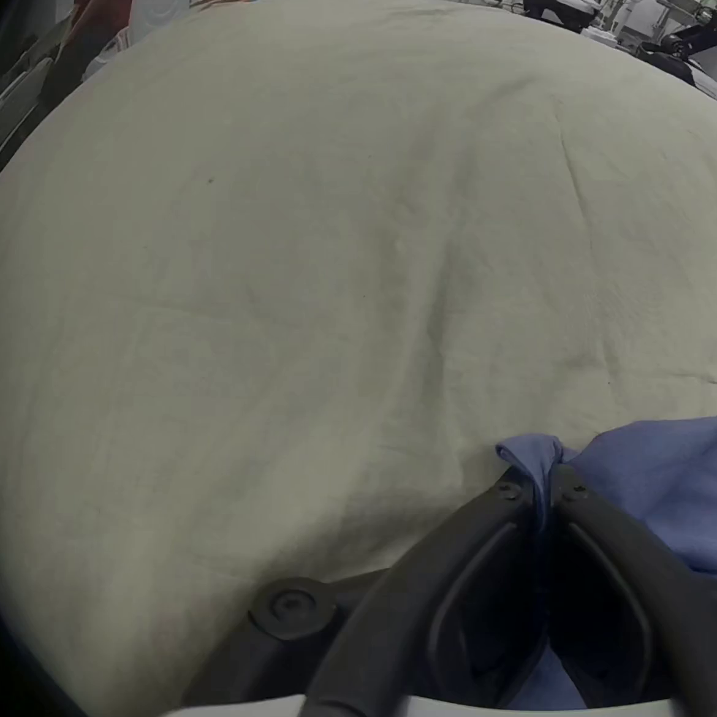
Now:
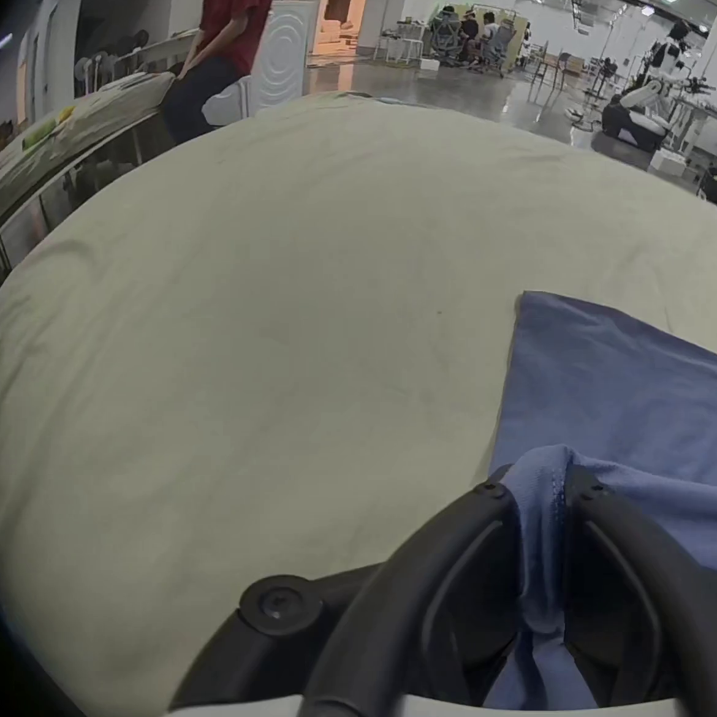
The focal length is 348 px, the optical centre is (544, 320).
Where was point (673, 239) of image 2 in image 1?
[584, 75]
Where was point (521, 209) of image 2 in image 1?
[374, 50]
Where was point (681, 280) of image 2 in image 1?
[591, 109]
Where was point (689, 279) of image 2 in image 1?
[601, 110]
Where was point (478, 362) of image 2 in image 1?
[242, 223]
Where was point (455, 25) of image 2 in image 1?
out of view
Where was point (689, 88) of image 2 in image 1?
out of view
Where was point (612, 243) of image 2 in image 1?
[494, 72]
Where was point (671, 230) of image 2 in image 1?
[583, 68]
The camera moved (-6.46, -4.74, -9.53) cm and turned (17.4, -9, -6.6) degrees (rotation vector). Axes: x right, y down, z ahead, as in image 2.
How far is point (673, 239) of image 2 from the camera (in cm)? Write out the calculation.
In image 1: (584, 75)
Lens distortion: too large to triangulate
Depth by eye ≈ 52.6 cm
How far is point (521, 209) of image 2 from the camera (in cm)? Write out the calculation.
In image 1: (374, 50)
Lens distortion: too large to triangulate
Depth by eye ≈ 43.5 cm
